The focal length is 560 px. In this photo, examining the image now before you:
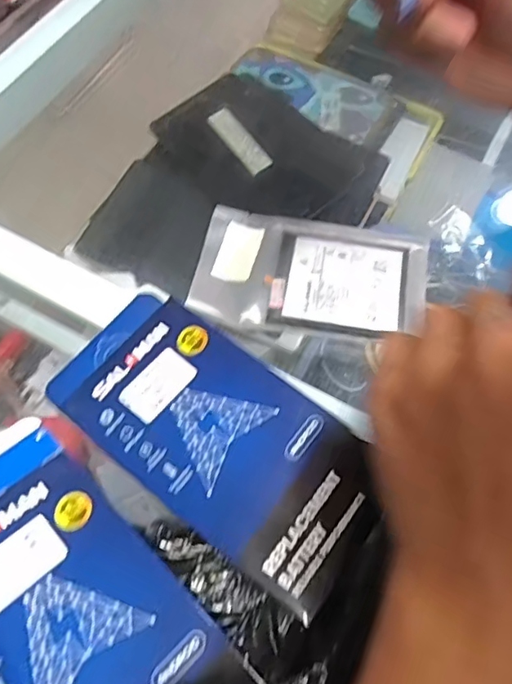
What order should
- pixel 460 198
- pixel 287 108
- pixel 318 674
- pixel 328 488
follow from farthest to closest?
pixel 460 198 → pixel 287 108 → pixel 328 488 → pixel 318 674

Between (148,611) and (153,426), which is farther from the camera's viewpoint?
(153,426)

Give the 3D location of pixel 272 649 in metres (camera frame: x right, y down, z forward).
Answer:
(0.008, 0.139, 0.259)

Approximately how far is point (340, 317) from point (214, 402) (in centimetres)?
8.9

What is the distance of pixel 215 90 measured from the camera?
598 millimetres

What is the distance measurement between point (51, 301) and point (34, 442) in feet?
0.317

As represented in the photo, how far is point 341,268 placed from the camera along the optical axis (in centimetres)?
33.6

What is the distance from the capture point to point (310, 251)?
1.116 feet

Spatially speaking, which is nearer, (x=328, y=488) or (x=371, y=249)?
(x=328, y=488)

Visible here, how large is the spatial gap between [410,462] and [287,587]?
0.377 ft

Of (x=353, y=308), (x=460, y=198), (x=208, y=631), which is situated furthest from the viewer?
(x=460, y=198)

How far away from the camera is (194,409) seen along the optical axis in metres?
0.291

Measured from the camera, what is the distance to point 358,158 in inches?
23.64

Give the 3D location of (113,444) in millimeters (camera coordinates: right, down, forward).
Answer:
(-70, 50, 284)

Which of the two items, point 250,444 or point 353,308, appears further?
point 353,308

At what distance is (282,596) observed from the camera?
0.835ft

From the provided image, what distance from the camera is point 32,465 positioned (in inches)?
10.85

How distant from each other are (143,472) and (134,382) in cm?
4.7

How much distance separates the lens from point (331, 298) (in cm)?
32.6

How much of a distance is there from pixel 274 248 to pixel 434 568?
0.732 feet

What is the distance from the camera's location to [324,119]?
25.31 inches

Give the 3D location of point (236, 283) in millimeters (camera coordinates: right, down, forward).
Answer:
(-11, -36, 335)

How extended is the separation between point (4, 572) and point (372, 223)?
0.503 metres
